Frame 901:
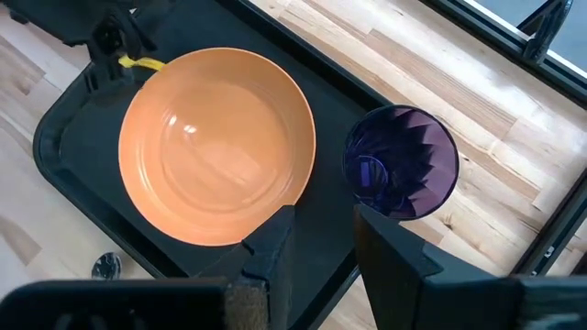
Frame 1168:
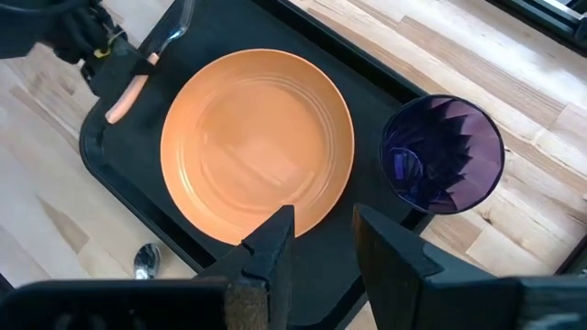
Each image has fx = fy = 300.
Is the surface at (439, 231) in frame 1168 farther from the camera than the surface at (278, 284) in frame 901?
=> yes
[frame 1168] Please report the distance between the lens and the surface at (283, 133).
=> about 0.399 m
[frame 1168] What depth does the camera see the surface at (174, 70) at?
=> about 0.435 m
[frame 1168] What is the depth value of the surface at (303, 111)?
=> about 0.396 m
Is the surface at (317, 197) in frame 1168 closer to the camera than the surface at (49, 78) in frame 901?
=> yes
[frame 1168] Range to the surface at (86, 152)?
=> about 0.421 m
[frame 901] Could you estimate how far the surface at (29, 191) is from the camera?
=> about 0.411 m
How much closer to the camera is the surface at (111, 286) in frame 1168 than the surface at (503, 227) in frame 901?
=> 0.337 m
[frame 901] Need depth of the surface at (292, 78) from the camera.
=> about 0.409 m
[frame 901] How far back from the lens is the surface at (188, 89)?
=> about 0.402 m
